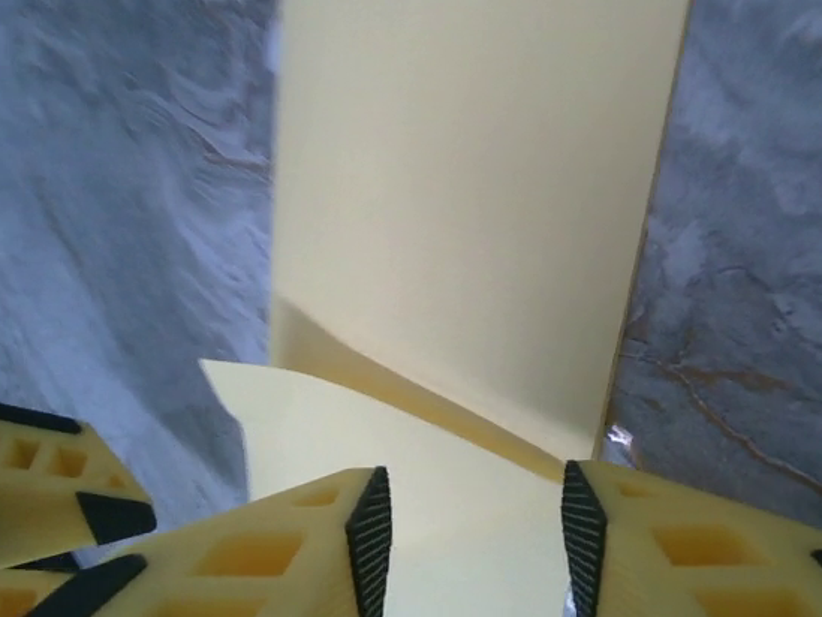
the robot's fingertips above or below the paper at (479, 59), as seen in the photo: below
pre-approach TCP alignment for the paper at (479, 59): 0.1 centimeters right and 6.1 centimeters up
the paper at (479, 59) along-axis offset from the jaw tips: 4.2 centimeters
